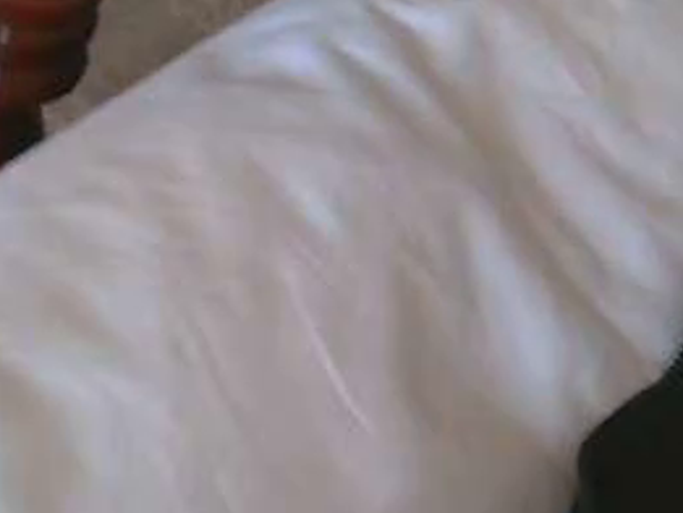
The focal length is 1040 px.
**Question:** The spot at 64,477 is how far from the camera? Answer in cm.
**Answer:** 21.4 cm.

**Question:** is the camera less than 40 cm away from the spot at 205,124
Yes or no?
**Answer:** Yes.

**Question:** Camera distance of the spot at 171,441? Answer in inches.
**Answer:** 9.1 in.

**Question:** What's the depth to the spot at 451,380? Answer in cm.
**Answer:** 28.8 cm.

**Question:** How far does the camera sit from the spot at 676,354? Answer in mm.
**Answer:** 358 mm.

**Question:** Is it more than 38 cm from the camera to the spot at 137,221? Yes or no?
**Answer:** No.

